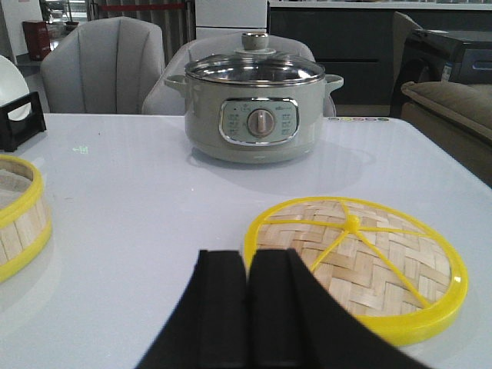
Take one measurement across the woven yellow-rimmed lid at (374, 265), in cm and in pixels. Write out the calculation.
Physical span ~ 21.7 cm
Endpoints: (269, 209), (458, 310)
Apparent span = sqrt((458 - 269)**2 + (310 - 209)**2) = 214 px
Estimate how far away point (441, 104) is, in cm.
140.9
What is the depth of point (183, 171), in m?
0.608
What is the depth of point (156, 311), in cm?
34.3
